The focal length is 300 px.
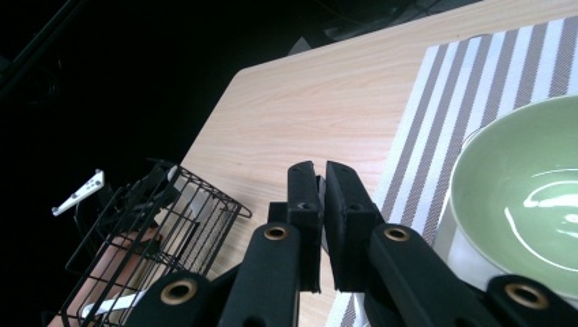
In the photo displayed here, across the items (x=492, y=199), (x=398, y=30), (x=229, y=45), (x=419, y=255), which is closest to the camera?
(x=419, y=255)

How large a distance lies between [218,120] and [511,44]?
540 mm

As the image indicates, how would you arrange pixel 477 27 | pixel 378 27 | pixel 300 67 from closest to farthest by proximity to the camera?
pixel 477 27 < pixel 300 67 < pixel 378 27

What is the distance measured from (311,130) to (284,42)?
1372 mm

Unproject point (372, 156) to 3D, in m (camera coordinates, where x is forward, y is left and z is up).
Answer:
(0.343, -0.097, 0.008)

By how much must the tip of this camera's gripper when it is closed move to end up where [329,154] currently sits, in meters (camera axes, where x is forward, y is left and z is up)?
(0.278, -0.044, 0.018)

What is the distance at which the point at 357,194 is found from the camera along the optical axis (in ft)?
0.270

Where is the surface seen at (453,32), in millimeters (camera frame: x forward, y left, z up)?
(366, -205, 163)

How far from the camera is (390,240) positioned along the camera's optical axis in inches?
2.60

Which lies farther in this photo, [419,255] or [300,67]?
[300,67]

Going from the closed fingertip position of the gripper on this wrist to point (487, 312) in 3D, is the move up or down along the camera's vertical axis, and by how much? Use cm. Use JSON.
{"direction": "down", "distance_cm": 1.7}

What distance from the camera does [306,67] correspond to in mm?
551

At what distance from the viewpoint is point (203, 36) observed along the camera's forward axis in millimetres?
1326

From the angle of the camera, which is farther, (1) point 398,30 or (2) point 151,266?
(2) point 151,266

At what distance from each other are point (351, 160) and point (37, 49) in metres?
1.083

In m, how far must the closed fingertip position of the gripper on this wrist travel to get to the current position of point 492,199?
0.174

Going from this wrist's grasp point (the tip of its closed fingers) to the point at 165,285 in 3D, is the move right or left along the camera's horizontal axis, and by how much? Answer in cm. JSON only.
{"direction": "left", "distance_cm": 3.2}

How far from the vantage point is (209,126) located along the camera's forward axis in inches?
27.25

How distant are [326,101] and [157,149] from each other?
3.244ft

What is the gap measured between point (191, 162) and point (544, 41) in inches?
23.51

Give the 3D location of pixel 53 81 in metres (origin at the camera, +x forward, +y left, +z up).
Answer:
(0.971, 0.775, 0.272)

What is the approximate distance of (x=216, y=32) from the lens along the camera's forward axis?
1.365 meters

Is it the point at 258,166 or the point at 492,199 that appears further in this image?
the point at 258,166

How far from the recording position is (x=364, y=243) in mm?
74

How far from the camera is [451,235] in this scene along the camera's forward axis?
241mm

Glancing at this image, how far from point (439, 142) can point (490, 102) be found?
0.193 ft

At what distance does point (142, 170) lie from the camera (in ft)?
3.918
